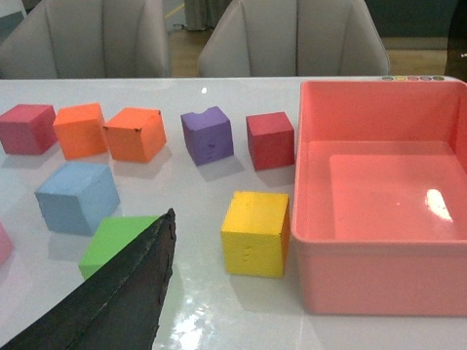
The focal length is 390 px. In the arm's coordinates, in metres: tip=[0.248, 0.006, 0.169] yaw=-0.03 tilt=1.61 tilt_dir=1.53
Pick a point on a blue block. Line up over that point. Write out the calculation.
Blue block: at (77, 197)
Where the gripper would land: below the picture
Offset right in the picture ≈ -0.247 m
Offset up in the picture ≈ 0.265 m
Picture right, in the arm's axes = (cos(yaw), sin(yaw)) = (cos(-0.03), sin(-0.03)) = (1.000, -0.030)
Picture up, in the arm's axes = (-sin(yaw), cos(yaw)) = (0.030, 1.000)
Move = offset right × picture right + offset up × picture up = -0.247 × (1.000, -0.030) + 0.265 × (0.030, 1.000) = (-0.239, 0.272) m
Goal = tip + move = (0.248, 0.006) + (-0.239, 0.272) = (0.009, 0.278) m
Length of the move = √((-0.239)² + 0.272²) = 0.362 m
Lined up before moving (within 0.02 m)? 0.362 ≥ 0.02, so no
